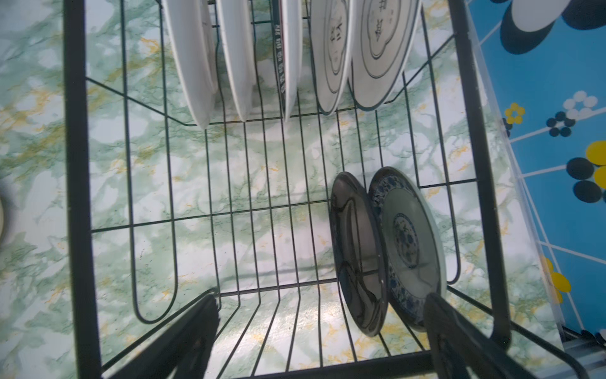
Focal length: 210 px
**Question:** What distance along the pointing axis separates the jaws from the black plate seen at (357, 252)? Answer in a sentence.
**Answer:** That'd be 3.8in.

**Question:** Which way should the end effector shift to line up with the blue-patterned plate seen at (410, 243), left or right? Tell me briefly.
**Answer:** Right, as far as I can tell.

**Question:** How far left/right must the TCP travel to sit in line with the black plate seen at (357, 252)? Tell me briefly.
**Answer:** Just about 1.6in to the right.

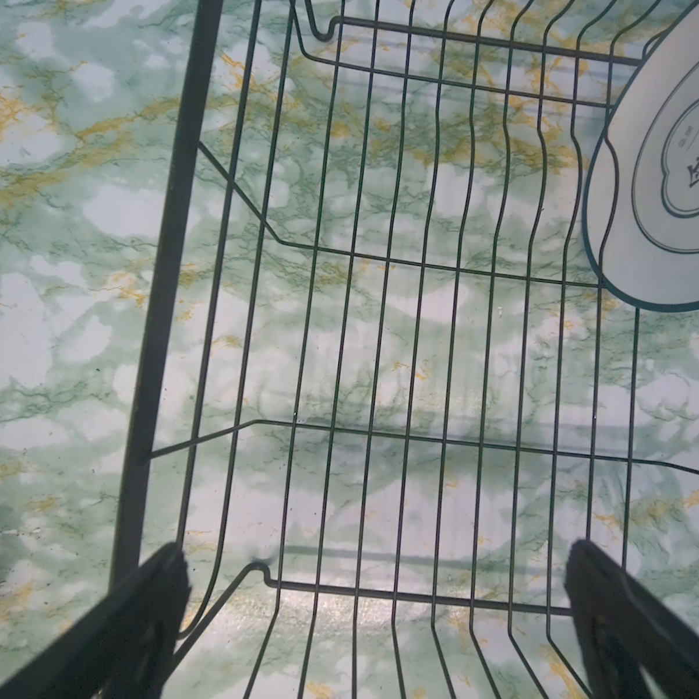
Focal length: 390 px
**Question:** What distance along the pointing axis separates the jaws from the dish rack seen at (172, 242)? Answer in a sentence.
**Answer:** That'd be 3.3in.

**Question:** Which way should the end effector shift to line up with the dish rack seen at (172, 242), left or right? Tell me briefly.
**Answer:** Left, as far as I can tell.

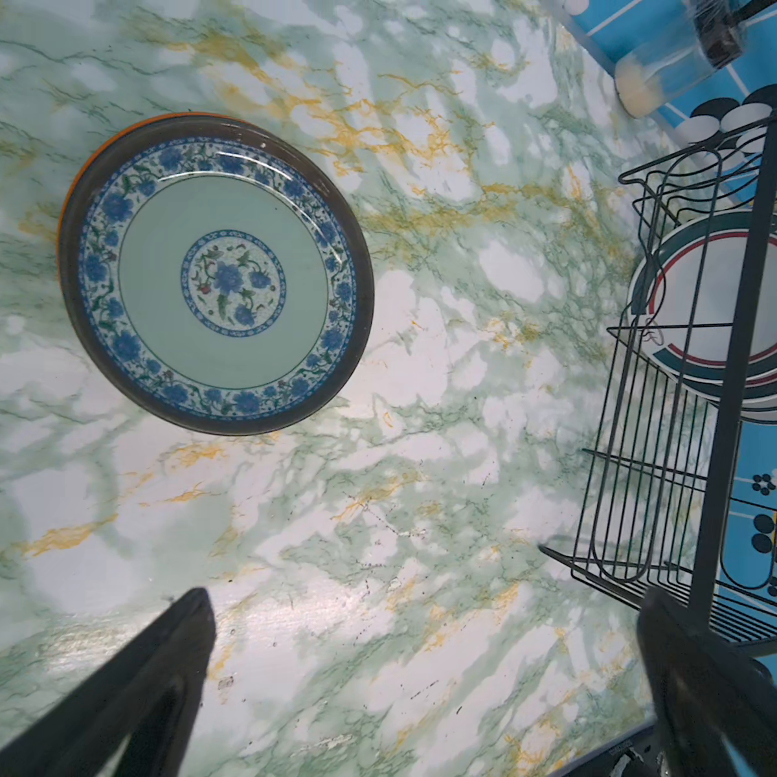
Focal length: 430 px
**Question:** What distance along the pointing axis separates the jaws from the blue-patterned plate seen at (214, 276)? Answer in a sentence.
**Answer:** That'd be 6.4in.

**Question:** Which way should the end effector shift to line up with the blue-patterned plate, left or right? Tell me briefly.
**Answer:** Left, as far as I can tell.

